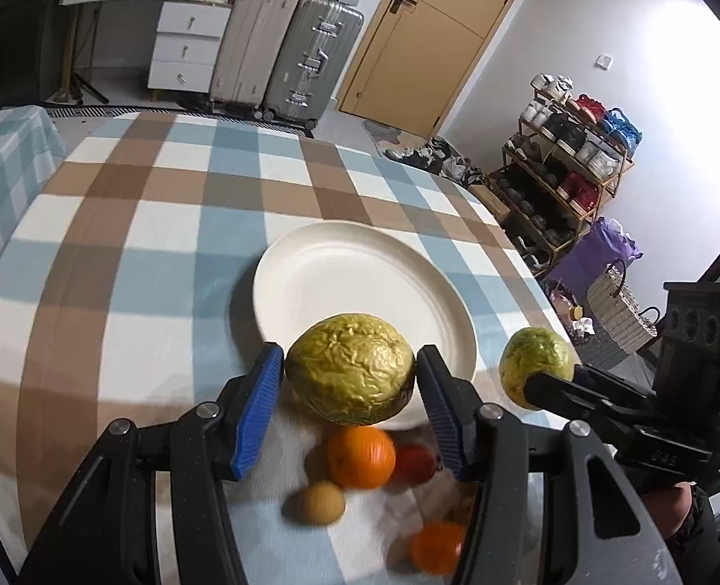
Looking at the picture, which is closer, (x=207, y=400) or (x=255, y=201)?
(x=207, y=400)

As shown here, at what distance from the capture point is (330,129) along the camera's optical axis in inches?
67.48

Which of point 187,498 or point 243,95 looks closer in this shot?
point 187,498

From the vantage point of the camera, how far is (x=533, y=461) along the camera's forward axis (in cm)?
6.4

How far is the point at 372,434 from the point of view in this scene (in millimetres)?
167

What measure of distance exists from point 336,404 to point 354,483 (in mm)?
82

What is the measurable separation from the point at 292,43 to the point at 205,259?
1.485 meters

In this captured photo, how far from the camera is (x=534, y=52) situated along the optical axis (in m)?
1.480

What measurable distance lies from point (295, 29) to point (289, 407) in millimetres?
1608

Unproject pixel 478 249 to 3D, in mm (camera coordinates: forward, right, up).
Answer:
(449, 181, 64)

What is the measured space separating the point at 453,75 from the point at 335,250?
8.111 ft

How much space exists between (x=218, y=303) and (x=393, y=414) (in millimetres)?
161

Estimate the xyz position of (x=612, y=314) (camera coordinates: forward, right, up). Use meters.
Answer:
(0.846, 0.904, -0.098)

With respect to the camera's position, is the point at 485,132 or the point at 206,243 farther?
the point at 485,132

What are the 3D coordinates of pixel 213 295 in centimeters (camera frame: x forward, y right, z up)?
(21.7, -11.0, -0.4)

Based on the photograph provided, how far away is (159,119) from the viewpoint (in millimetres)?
328

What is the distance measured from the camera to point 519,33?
5.010ft

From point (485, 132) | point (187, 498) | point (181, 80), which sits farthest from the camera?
point (485, 132)

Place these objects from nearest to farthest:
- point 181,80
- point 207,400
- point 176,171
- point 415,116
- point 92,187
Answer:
point 207,400, point 92,187, point 176,171, point 181,80, point 415,116

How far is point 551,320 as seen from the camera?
417 millimetres

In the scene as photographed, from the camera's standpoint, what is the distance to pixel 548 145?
1.395 m

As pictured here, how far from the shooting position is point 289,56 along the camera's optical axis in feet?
3.892

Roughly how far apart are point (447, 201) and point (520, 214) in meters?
1.265
